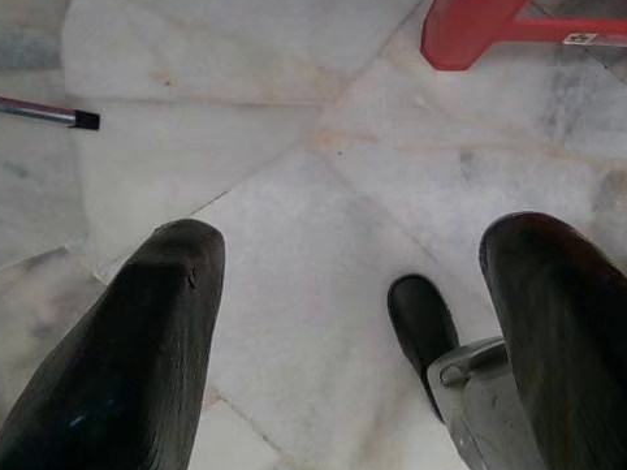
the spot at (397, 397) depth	66.8 centimetres
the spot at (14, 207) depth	70.6 centimetres
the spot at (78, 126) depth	68.5 centimetres
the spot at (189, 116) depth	68.2 centimetres
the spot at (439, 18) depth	57.2 centimetres
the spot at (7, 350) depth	71.9 centimetres
